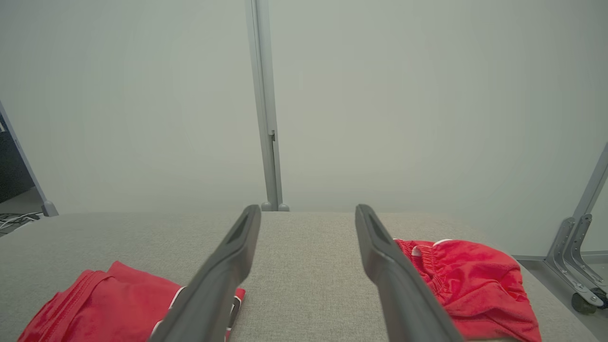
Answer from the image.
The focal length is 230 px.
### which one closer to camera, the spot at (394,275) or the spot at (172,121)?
the spot at (394,275)

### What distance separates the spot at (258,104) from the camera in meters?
0.737 m

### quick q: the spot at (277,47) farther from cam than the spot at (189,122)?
no

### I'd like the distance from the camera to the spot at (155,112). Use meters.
0.778 m

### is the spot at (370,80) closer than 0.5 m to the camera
no

